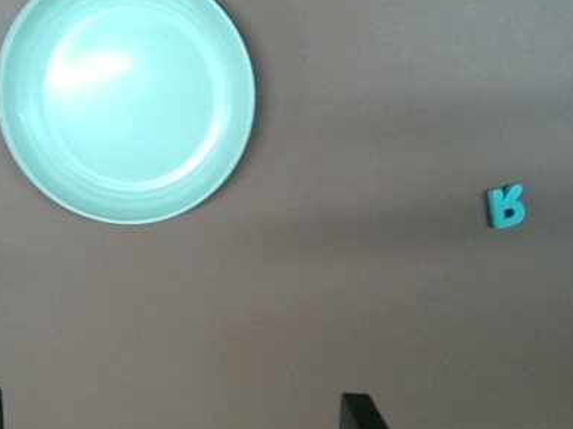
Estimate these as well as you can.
Question: If someone assumed the teal letter was exactly as large as the pale green plate at x=126, y=95, would they underestimate or overestimate the size of the teal letter?
Answer: Overestimate

Question: If a printed copy of the photo were rotated by 180 degrees once, where would the teal letter be, left or right?
Answer: Left

Question: Is the statement that the teal letter outsizes the pale green plate at x=126, y=95 in real life untrue?
Answer: Yes

